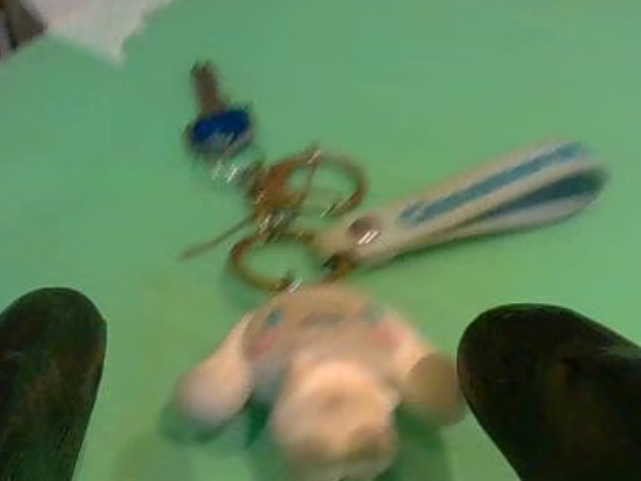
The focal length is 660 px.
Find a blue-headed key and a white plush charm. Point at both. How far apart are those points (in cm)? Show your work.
Blue-headed key: at (221, 131), depth ≈ 19.6 cm
White plush charm: at (327, 356), depth ≈ 12.3 cm
Difference in the image plane ≈ 6.3 cm
Depth difference = 19.6 - 12.3 = 7.3 cm
Straight-line distance = √(difference in the image plane² + depth difference²) = √(6.3² + 7.3²) = 9.6 cm
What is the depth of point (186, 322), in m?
0.16
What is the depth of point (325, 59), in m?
0.23
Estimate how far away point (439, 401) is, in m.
0.12
